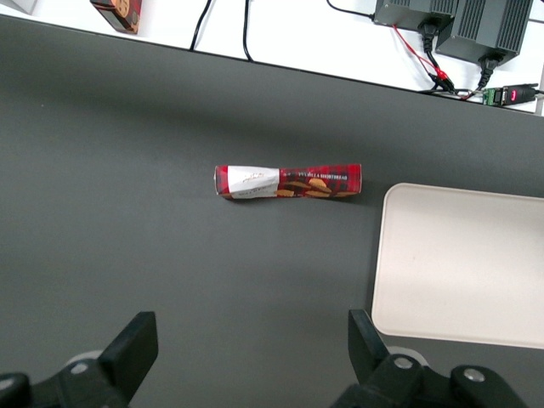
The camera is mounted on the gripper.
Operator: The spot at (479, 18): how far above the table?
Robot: 5.7 centimeters.
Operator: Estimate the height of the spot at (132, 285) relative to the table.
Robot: 0.0 centimeters.
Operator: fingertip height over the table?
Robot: 41.0 centimeters.
